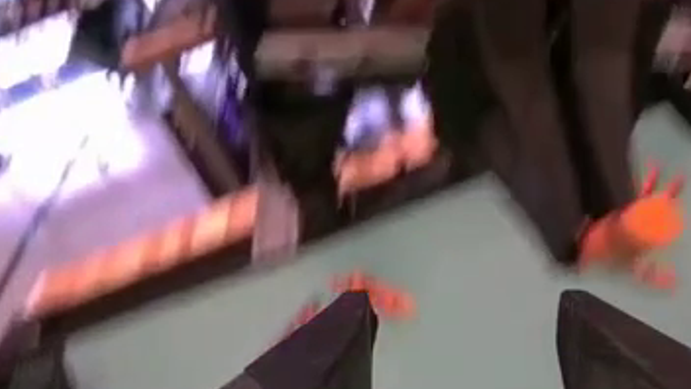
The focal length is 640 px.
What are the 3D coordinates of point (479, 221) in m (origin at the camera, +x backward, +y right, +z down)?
(-0.630, 0.136, 0.027)

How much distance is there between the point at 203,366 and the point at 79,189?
3.160 metres

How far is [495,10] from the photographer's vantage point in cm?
17.7

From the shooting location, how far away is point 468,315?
20.35 inches

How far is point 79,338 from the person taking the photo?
0.724m

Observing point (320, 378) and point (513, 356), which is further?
point (513, 356)

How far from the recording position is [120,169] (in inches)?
139.44

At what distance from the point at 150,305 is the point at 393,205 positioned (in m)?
0.292

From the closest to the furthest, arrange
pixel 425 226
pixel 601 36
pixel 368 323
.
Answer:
pixel 368 323 → pixel 601 36 → pixel 425 226

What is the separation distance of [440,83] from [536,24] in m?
0.033

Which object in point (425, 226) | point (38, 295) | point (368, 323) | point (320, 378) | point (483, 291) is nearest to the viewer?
point (320, 378)

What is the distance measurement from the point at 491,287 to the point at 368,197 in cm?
20.9

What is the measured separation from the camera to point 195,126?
2088 mm

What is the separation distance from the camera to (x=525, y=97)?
168 mm

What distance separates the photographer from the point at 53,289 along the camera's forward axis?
779mm

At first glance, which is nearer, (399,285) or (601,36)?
(601,36)

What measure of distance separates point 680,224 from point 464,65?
402 millimetres

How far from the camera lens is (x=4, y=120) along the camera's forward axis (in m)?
3.432

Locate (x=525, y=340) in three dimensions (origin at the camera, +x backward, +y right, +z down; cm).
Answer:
(-46.9, 13.7, 11.1)

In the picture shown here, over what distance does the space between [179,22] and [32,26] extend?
1622 mm

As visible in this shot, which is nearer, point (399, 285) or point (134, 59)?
point (399, 285)

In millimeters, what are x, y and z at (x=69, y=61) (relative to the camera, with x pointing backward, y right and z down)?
(-3367, -1381, -668)

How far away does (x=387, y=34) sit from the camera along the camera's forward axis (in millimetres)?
210
